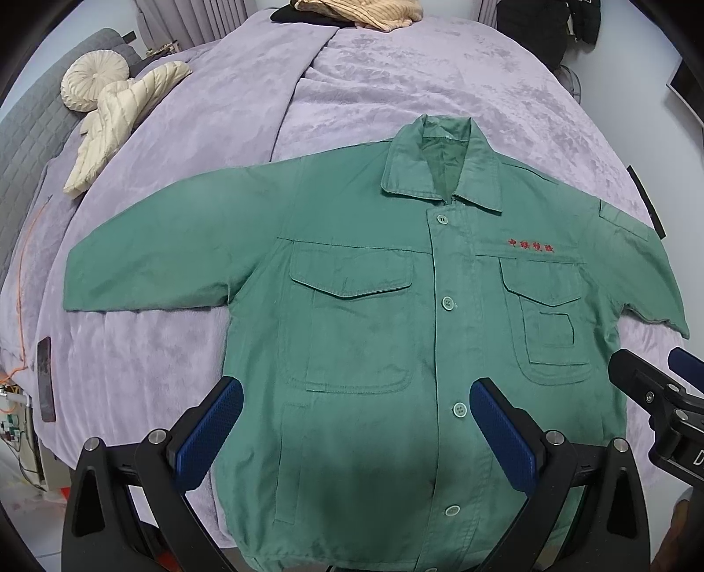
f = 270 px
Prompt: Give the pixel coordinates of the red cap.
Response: The camera can't see the red cap from here.

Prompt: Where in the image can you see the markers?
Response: I can't tell, because I don't see any markers.

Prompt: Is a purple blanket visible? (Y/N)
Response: Y

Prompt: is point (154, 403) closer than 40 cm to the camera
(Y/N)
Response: Y

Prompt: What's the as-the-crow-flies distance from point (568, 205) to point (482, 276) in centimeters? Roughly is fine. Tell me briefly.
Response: Point (568, 205) and point (482, 276) sit about 24 cm from each other.

